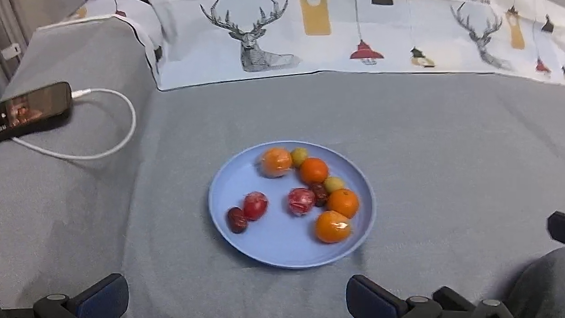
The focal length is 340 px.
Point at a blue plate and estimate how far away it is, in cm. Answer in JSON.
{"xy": [280, 240], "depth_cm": 38.0}
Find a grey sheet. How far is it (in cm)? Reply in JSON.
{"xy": [469, 161], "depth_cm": 44.3}
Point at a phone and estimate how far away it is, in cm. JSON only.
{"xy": [42, 109], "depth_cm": 30.6}
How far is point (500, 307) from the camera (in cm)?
7.5
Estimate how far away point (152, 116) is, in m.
0.554
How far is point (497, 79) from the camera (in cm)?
59.4
